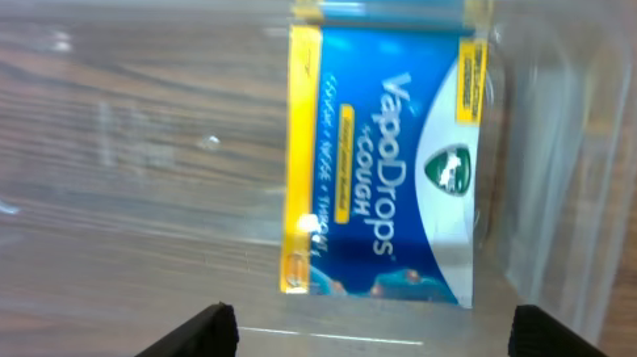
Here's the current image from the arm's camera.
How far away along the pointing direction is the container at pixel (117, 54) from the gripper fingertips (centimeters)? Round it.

approximately 15 cm

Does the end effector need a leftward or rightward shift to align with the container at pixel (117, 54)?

left

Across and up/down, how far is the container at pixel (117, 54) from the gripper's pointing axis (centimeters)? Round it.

13 cm to the left, 4 cm up

